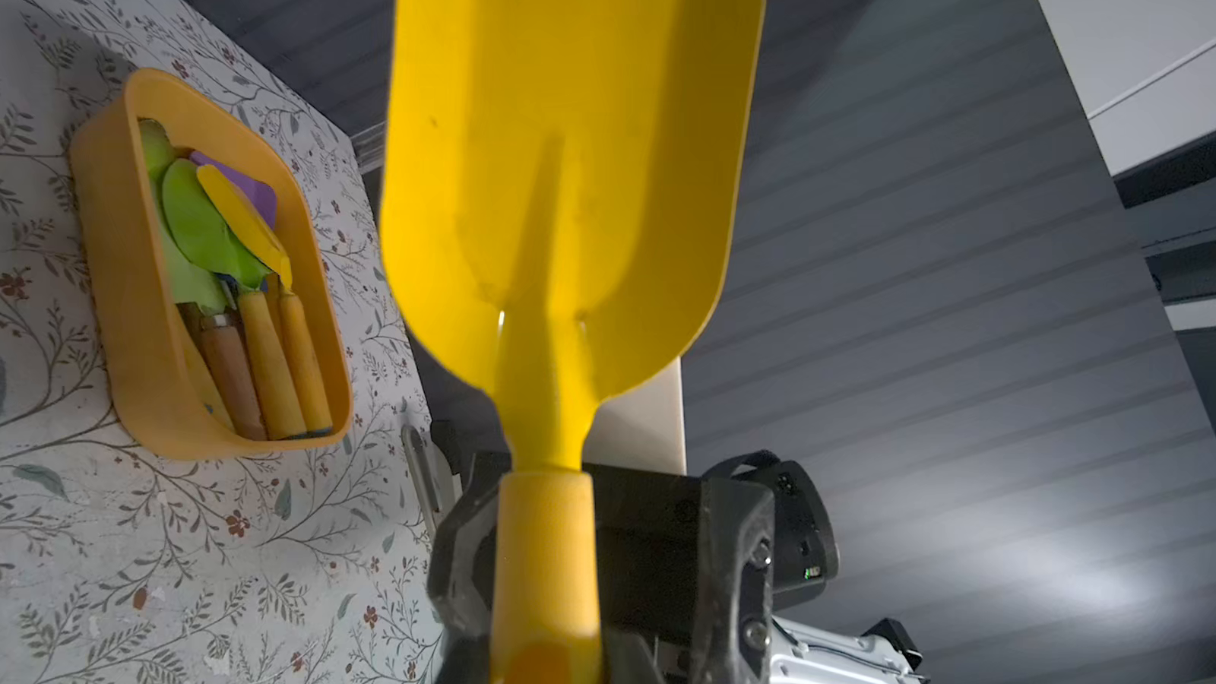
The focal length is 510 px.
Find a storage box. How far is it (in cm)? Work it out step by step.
Position in the image: (169, 419)
Edges: (169, 74), (244, 455)
Size in the image = √((244 − 169)² + (455 − 74)²) = 388 px
Actual size ≈ 23.8 cm
Depth = focal length × actual size ÷ size in the image = 510 × 23.8 ÷ 388 = 31.3 cm
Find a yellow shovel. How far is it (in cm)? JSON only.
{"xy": [578, 33], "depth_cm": 11.2}
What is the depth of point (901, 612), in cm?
66.5
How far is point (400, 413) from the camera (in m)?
0.633
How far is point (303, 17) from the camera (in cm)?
56.2
